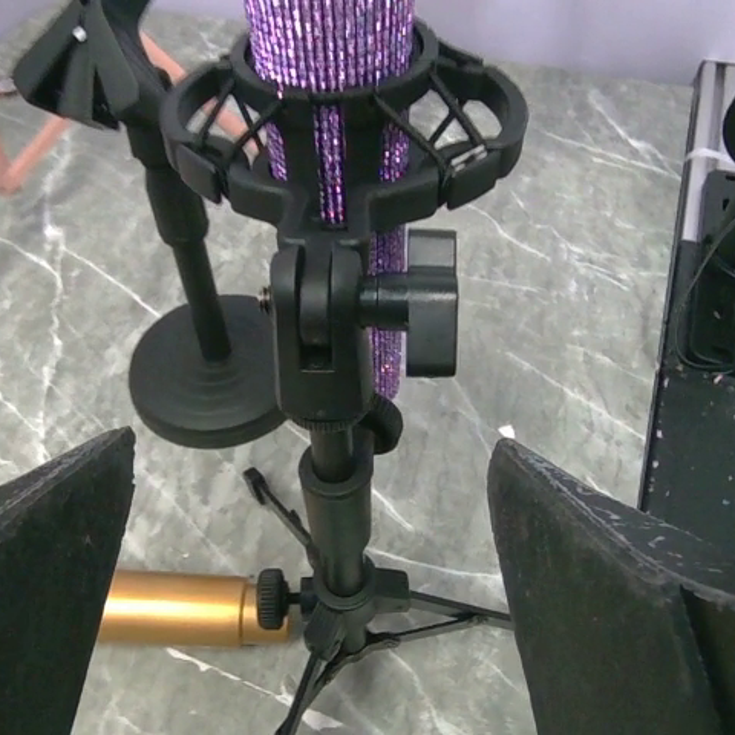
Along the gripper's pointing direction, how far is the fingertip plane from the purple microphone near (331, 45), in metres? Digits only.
0.071
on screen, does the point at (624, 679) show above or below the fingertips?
below
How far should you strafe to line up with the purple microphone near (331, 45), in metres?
0.004 right
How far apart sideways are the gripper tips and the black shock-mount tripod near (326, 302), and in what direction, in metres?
0.004 right
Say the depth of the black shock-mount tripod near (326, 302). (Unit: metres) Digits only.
0.121
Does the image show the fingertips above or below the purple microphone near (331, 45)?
below
